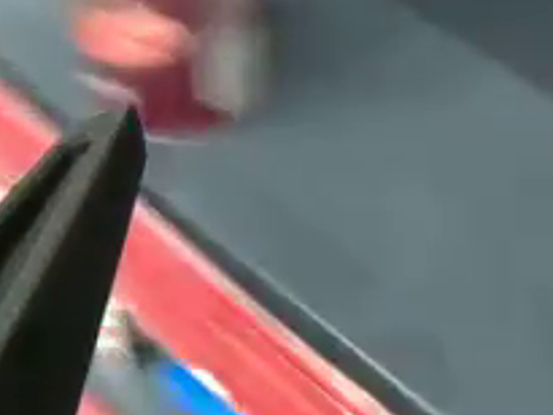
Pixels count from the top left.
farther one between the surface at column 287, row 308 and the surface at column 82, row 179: The surface at column 287, row 308.
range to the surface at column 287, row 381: 12.0 inches.
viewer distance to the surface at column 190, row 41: 12.1 inches.
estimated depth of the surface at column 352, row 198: 13.3 inches.
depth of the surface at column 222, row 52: 12.5 inches.
